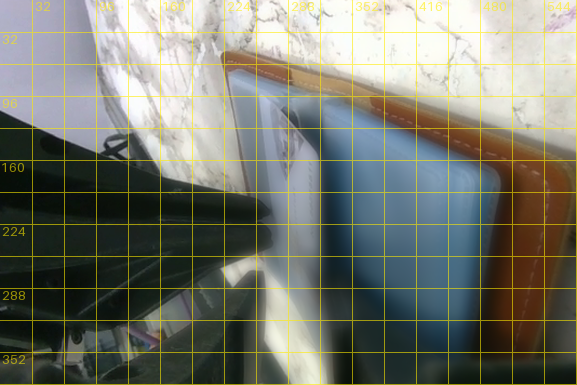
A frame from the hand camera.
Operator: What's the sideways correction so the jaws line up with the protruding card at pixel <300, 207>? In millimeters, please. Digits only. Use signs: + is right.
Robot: +2
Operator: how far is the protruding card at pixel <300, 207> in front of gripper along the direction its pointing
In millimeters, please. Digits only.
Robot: 18
